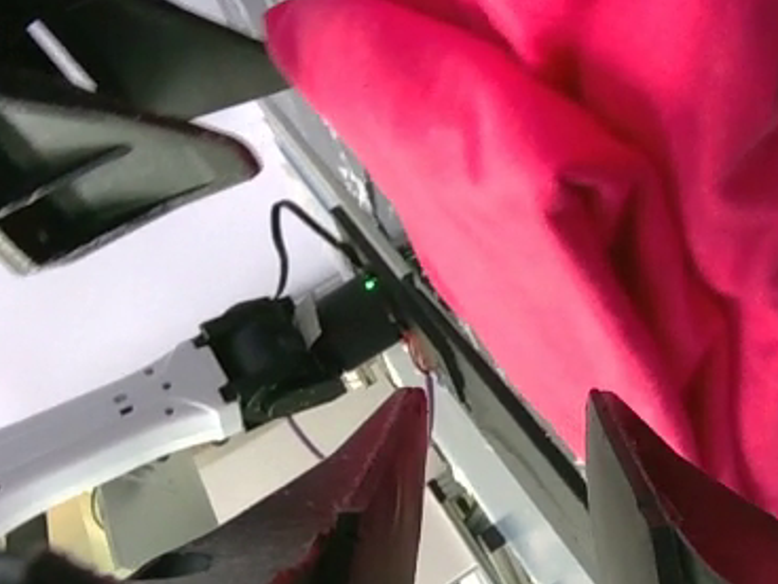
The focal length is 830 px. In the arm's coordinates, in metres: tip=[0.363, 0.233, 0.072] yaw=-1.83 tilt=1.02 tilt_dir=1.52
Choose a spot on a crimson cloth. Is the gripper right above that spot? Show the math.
Crimson cloth: at (550, 56)
Going straight down, the gripper lands at: (639, 319)
Offset right in the picture ≈ -0.040 m
Offset up in the picture ≈ 0.031 m
Picture right, in the arm's axes = (cos(yaw), sin(yaw)) = (cos(-1.83), sin(-1.83)) = (-0.256, -0.967)
Picture up, in the arm's axes = (-sin(yaw), cos(yaw)) = (0.967, -0.256)
Move = offset right × picture right + offset up × picture up = -0.040 × (-0.256, -0.967) + 0.031 × (0.967, -0.256) = (0.040, 0.031) m
Goal = tip + move = (0.363, 0.233) + (0.040, 0.031) = (0.403, 0.264) m
Distance to move = √(0.040² + 0.031²) = 0.051 m
Lined up (within 0.02 m)? 0.051 ≥ 0.02, so no
